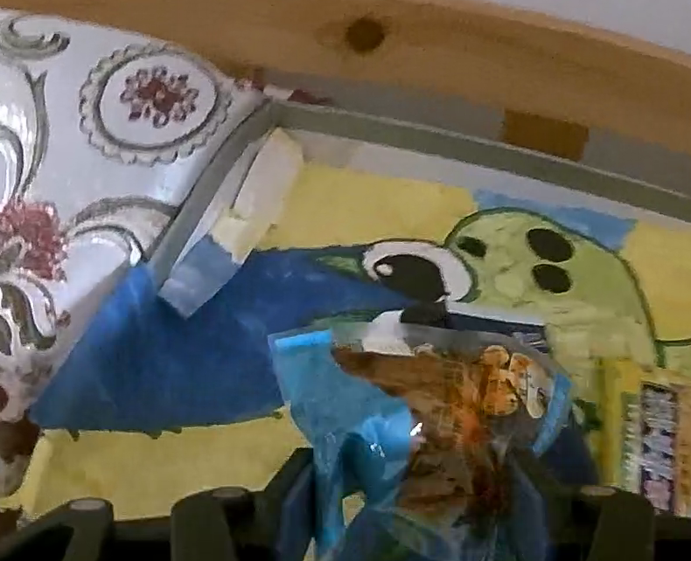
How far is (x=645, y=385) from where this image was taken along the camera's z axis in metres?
0.240

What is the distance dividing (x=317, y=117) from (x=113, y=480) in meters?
0.215

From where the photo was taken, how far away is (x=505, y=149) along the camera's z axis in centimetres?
32.5

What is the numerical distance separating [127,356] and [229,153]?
0.118 meters

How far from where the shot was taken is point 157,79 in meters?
0.282

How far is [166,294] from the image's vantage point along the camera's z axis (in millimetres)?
243

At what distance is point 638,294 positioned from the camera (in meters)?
0.298

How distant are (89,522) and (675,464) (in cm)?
20.9

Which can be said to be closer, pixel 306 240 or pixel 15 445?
pixel 15 445

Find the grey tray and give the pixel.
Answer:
(207, 218)

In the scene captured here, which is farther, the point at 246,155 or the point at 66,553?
the point at 246,155

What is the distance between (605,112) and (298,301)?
0.196 m

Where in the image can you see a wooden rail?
(496,52)

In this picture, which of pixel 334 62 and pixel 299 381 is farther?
pixel 334 62

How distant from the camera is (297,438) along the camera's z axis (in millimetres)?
230

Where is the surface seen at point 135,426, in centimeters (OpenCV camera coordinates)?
(-7.3, 4.9, 21.0)

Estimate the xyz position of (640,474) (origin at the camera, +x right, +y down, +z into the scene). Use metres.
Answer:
(0.106, 0.070, 0.210)

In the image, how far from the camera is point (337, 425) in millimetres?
141

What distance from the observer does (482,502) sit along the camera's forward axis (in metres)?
0.137
